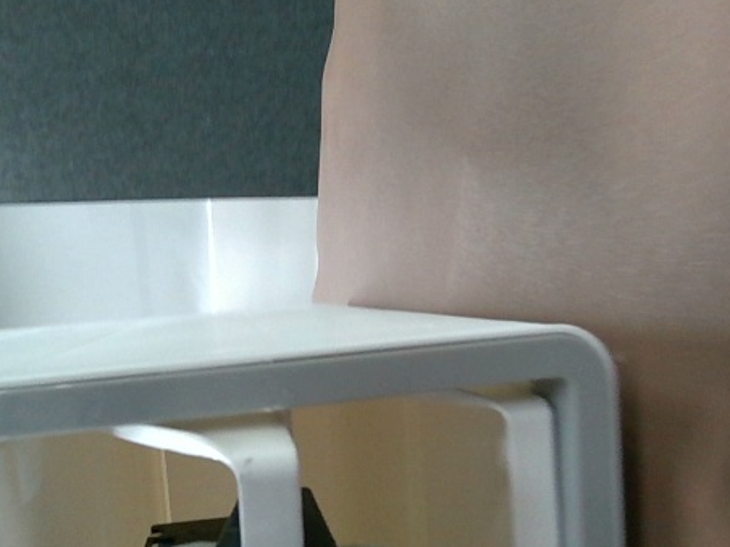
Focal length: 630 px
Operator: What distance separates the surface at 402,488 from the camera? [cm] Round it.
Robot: 26cm.
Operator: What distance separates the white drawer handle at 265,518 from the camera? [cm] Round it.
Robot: 12cm.
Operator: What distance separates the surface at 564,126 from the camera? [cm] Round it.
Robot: 19cm.
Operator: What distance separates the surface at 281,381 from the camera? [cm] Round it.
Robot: 14cm.
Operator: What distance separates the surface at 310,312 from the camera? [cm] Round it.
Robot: 36cm.
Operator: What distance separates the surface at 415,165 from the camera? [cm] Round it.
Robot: 32cm.
